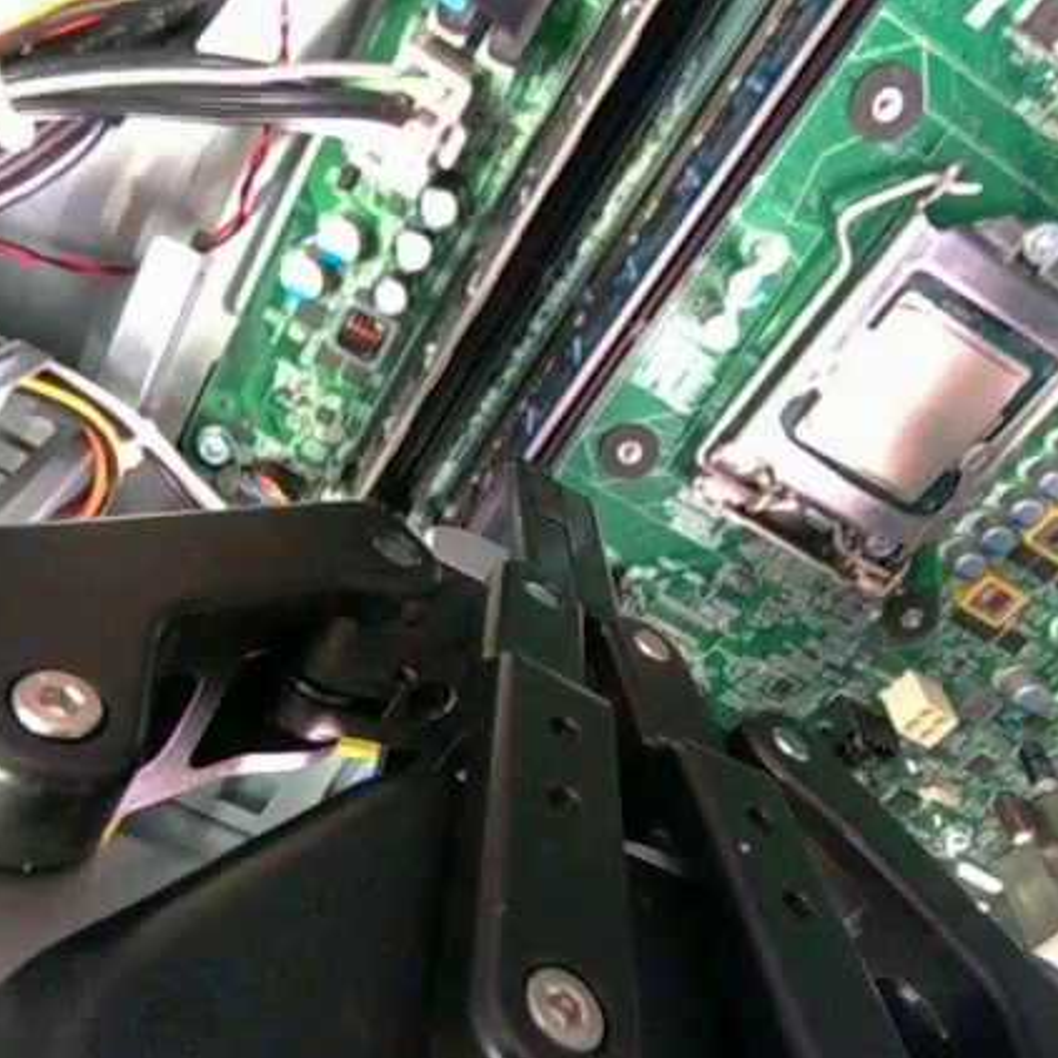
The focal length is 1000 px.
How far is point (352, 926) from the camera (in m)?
0.072
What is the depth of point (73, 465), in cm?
18.3
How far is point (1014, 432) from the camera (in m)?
0.188
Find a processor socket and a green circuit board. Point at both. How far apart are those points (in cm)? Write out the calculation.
Processor socket: at (881, 414), depth: about 18.8 cm
Green circuit board: at (324, 359), depth: about 19.5 cm
Difference across the image: about 10.7 cm
Depth difference = 19.5 - 18.8 = 0.7 cm
Distance = sqrt(difference across the image^2 + depth difference^2) = sqrt(10.7^2 + 0.7^2) = 10.7 cm
